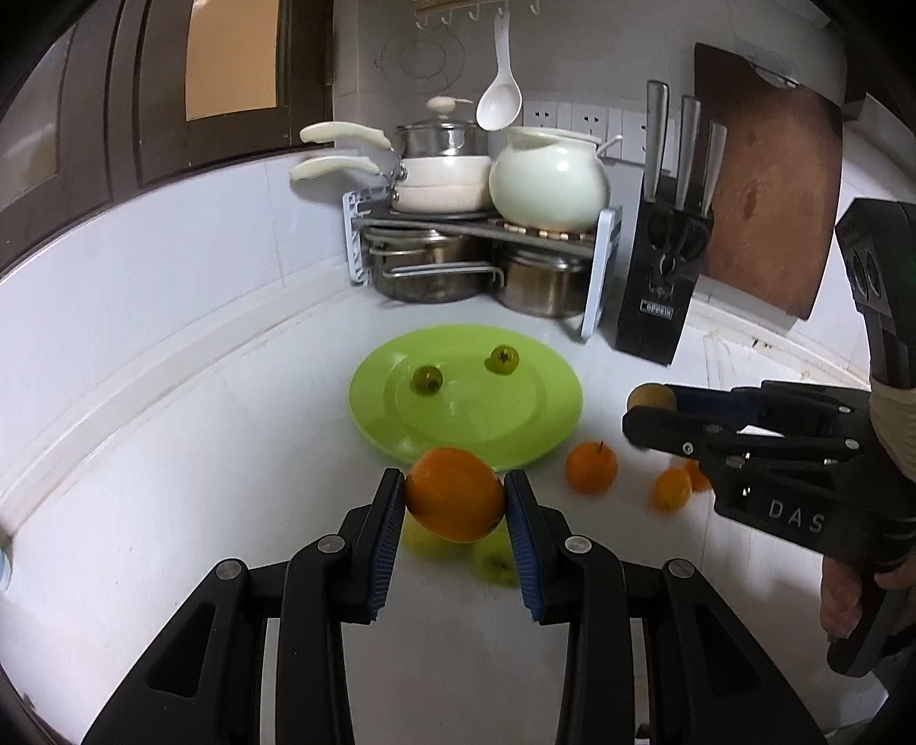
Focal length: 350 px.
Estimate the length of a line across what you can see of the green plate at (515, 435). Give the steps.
True span ≈ 21.6 cm
Opposite edges: (349, 390), (582, 403)
Span in the image = √((582 - 349)² + (403 - 390)²) = 233 px
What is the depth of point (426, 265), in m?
0.468
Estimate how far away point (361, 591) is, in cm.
6.6
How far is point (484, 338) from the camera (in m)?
0.406
